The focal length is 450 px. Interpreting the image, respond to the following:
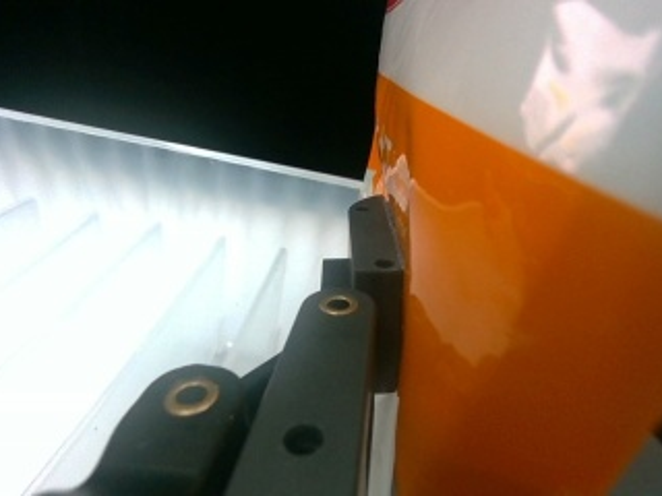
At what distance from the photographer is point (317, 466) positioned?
0.160 feet

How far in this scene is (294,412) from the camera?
2.19 inches

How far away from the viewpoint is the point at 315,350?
6.7 centimetres

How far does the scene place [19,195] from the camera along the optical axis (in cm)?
20.0

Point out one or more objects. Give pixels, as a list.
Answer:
- glossy orange bag (561, 218)

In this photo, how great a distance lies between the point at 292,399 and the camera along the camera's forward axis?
2.27 inches

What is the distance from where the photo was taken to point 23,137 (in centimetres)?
19.3
